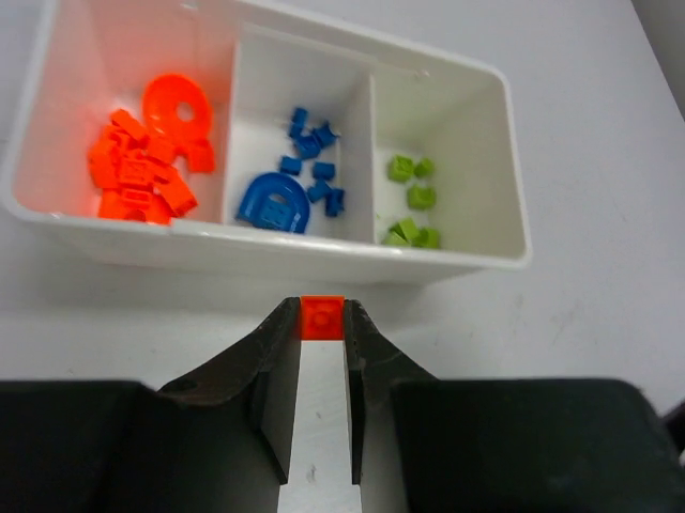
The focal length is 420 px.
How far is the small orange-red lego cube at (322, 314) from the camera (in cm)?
14.7
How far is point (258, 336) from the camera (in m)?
0.105
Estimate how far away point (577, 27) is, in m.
0.493
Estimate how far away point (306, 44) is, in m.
0.253
